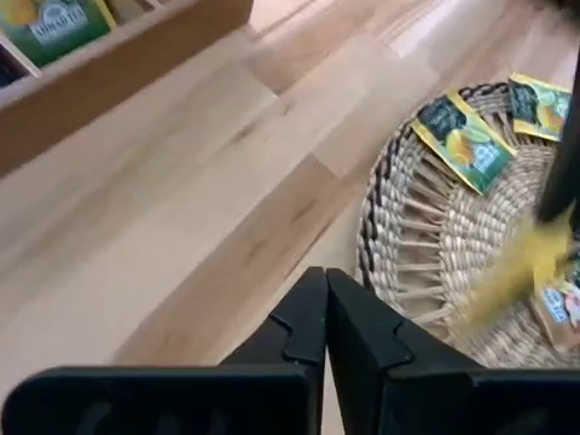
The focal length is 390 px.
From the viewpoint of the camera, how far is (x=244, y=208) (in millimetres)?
247

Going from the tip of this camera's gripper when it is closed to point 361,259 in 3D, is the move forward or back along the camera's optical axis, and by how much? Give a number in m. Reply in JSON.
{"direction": "forward", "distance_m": 0.141}

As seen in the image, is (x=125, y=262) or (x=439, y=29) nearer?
(x=125, y=262)

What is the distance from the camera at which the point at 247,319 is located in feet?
0.73

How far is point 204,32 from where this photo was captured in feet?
0.87

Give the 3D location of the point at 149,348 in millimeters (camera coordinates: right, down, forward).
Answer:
(-73, 68, 203)

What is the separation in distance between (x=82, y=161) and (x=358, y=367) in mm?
216

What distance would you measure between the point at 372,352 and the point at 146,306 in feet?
0.57

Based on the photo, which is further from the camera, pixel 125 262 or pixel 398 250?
pixel 398 250

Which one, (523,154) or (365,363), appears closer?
(365,363)

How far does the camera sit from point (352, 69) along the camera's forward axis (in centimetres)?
31.9

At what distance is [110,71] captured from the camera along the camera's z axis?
0.22 m

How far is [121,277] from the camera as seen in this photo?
212mm

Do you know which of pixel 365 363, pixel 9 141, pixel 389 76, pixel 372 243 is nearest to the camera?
pixel 365 363

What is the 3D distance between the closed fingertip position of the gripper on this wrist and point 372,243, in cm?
15.2

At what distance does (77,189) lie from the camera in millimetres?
223

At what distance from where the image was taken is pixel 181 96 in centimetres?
26.5

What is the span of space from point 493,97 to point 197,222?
281mm

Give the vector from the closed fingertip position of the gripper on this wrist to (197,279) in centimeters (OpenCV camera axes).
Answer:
(-6.4, 1.5, 11.4)

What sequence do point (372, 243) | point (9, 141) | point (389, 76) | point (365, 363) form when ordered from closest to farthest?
point (365, 363) → point (9, 141) → point (372, 243) → point (389, 76)

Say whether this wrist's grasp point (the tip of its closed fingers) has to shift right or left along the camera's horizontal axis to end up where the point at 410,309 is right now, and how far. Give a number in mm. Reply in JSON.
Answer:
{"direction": "right", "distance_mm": 66}

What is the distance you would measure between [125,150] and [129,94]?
0.04 m

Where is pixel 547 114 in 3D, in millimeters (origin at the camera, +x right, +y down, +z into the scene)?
(232, -93, 346)

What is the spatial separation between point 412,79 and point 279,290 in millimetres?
221

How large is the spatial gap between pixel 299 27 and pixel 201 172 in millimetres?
159

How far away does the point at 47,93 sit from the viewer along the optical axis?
7.83 inches

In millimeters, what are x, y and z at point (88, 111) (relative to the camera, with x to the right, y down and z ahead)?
(-118, -62, 230)
